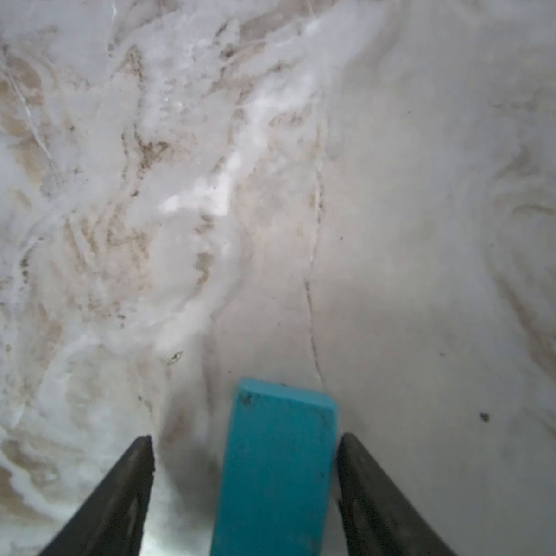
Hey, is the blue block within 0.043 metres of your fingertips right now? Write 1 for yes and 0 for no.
1
